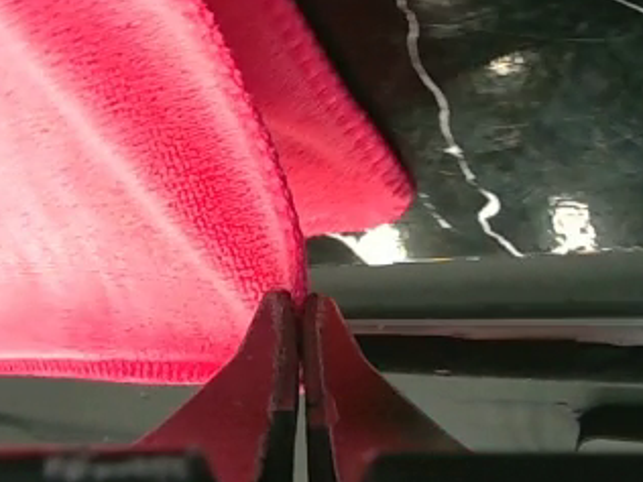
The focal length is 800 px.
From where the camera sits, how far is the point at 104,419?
35.0 centimetres

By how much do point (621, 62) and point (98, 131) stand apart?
0.10 meters

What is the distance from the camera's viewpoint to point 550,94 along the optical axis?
15.2 centimetres

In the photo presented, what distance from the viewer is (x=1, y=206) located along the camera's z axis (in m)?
0.22

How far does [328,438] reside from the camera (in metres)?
0.08

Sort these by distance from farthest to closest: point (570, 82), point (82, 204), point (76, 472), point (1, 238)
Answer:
point (1, 238) → point (82, 204) → point (570, 82) → point (76, 472)

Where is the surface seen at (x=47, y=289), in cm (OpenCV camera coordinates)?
(-7.8, 1.4, 22.6)

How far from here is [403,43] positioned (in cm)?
15.7

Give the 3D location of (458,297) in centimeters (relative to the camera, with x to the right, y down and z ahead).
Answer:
(3.7, 1.5, 21.4)

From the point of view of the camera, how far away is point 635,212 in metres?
0.16

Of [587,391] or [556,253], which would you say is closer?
[556,253]

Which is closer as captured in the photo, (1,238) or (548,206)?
(548,206)

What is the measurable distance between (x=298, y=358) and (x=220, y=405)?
0.02m

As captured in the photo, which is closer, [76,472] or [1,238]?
[76,472]

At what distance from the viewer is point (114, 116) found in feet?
0.54

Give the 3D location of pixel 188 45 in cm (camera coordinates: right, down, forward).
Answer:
(-2.5, -3.6, 14.6)

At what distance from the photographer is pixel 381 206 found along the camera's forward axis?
184mm

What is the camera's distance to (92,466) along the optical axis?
0.03 metres

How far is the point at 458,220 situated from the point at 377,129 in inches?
1.16

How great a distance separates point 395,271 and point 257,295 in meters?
0.06

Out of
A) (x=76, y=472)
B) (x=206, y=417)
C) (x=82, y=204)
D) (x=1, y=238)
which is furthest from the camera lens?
(x=1, y=238)

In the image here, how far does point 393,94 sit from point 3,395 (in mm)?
298

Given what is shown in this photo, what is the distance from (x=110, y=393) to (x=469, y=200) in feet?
0.68
